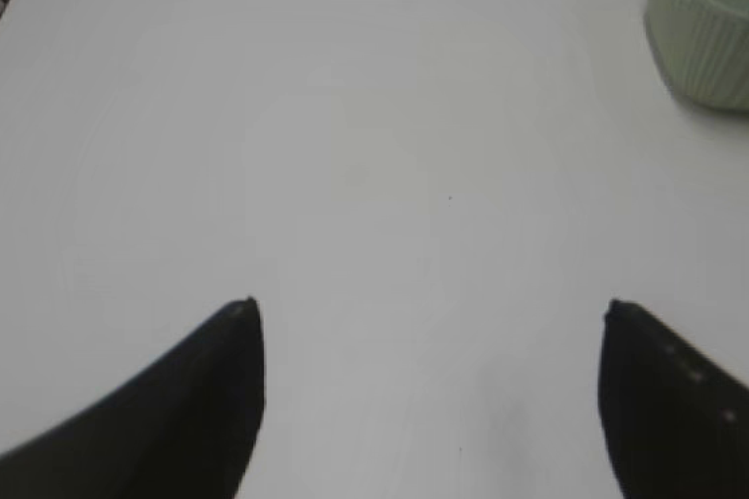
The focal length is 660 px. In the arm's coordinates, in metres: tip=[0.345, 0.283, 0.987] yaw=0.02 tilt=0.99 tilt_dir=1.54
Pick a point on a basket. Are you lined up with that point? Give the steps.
Basket: pixel (738, 59)
Where the gripper would land if lowered straight down: below the image
Error right in the image ≈ 0.215 m
Error up in the image ≈ 0.271 m
Image right, in the arm's axes = (cos(yaw), sin(yaw)) = (cos(0.02), sin(0.02)) = (1.000, 0.020)
Image up, in the arm's axes = (-sin(yaw), cos(yaw)) = (-0.020, 1.000)
Move = error right × image right + error up × image up = 0.215 × (1.000, 0.020) + 0.271 × (-0.020, 1.000) = (0.210, 0.275) m
Goal = tip + move = (0.345, 0.283) + (0.210, 0.275) = (0.555, 0.558) m
Length of the move = √(0.210² + 0.275²) = 0.346 m
Lined up (within 0.02 m)? 0.346 ≥ 0.02, so no
